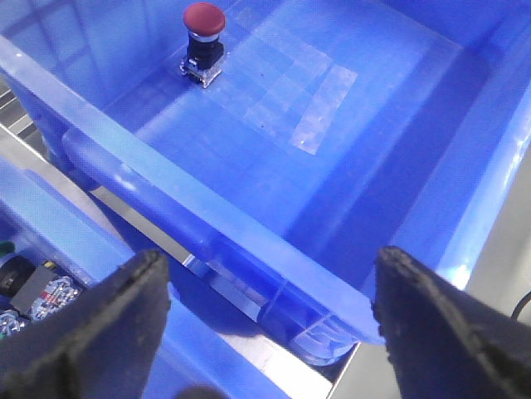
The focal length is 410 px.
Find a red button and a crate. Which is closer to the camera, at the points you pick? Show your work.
Red button: at (203, 18), depth ~ 37.6 cm
Crate: at (360, 126), depth ~ 44.2 cm
Comparison: 37.6 < 44.2
Closer to the camera: red button
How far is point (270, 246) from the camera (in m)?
0.192
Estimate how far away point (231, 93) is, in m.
0.439
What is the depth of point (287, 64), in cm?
46.9
